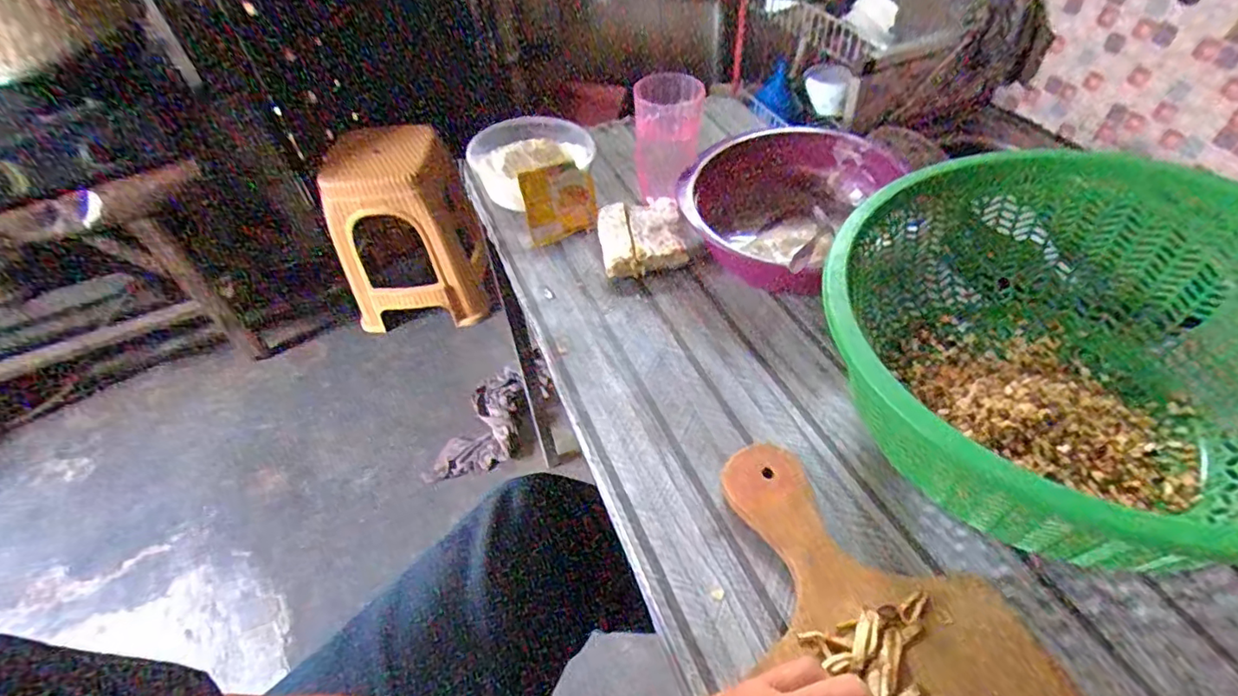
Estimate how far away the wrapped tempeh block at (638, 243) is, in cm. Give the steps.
Edges: (598, 241), (684, 223)
Real span ≈ 9.3 cm
Span in the image = √((684 - 598)² + (241 - 223)²) = 88 px
Focal length ≈ 580 px
Distance = focal length × real span / span in the image = 580 × 9.3 / 88 = 61.3 cm
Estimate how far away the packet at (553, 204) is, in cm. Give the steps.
Edges: (548, 166), (563, 239)
Real span ≈ 8.1 cm
Span in the image = √((563 - 548)² + (239 - 166)²) = 75 px
Distance = focal length × real span / span in the image = 580 × 8.1 / 75 = 62.6 cm
